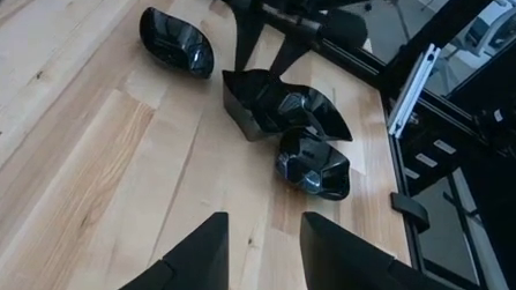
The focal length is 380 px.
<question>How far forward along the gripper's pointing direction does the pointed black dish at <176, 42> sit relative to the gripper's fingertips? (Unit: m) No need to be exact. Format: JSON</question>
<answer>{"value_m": 0.33}</answer>
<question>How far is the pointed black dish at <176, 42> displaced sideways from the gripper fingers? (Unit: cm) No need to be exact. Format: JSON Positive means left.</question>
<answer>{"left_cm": 7}</answer>
